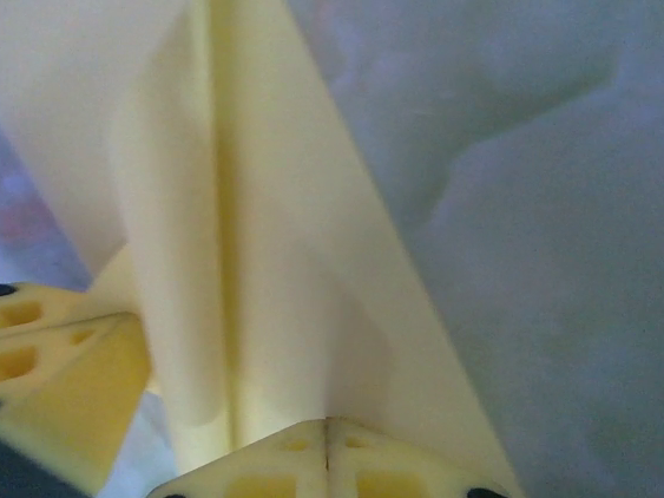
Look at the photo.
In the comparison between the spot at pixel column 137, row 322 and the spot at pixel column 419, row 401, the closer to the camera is the spot at pixel column 419, row 401.
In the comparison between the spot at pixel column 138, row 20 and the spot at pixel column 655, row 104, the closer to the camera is the spot at pixel column 655, row 104.
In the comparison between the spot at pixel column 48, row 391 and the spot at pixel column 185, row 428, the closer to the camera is the spot at pixel column 48, row 391.
